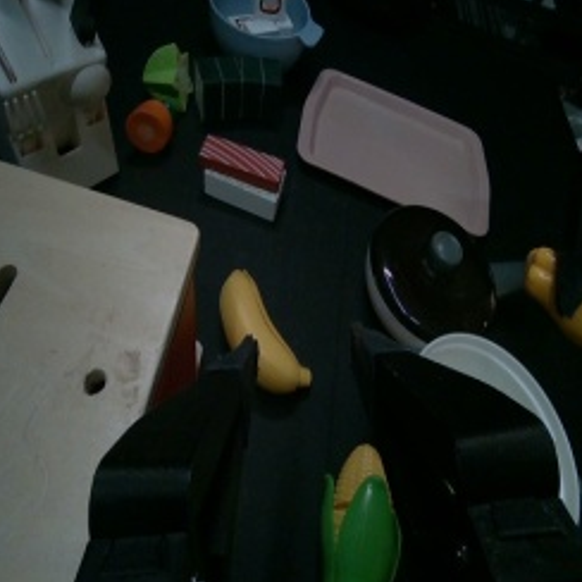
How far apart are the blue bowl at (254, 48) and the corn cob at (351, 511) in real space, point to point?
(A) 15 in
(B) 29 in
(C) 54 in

A

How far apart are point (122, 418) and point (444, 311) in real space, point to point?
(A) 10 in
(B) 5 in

A

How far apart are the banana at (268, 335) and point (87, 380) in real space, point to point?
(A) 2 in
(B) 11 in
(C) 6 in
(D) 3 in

C

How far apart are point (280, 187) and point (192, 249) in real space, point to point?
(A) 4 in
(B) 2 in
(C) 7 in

C

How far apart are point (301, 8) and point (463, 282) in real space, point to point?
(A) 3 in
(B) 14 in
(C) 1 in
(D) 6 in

B

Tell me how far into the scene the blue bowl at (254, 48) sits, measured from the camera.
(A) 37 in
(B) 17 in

B

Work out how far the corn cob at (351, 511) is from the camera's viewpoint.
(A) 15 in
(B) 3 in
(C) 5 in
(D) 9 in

D

